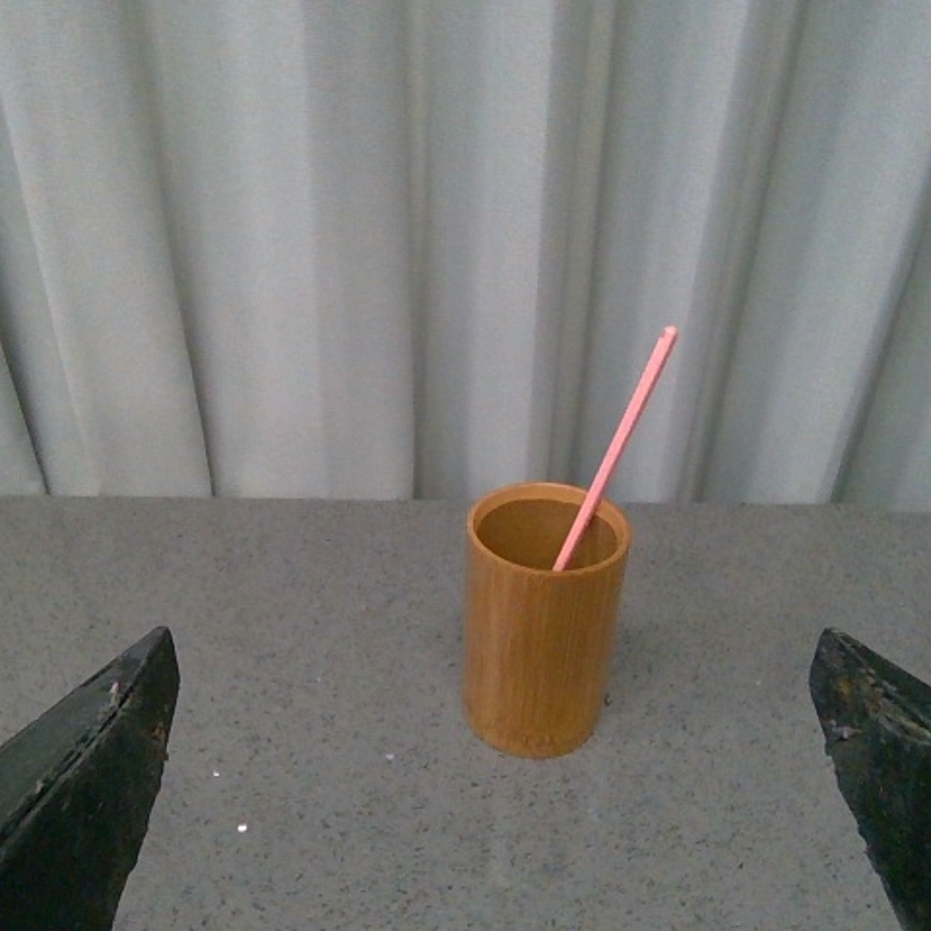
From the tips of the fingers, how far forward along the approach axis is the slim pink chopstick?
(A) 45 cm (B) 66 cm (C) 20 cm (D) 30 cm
D
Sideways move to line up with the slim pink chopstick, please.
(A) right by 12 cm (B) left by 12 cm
A
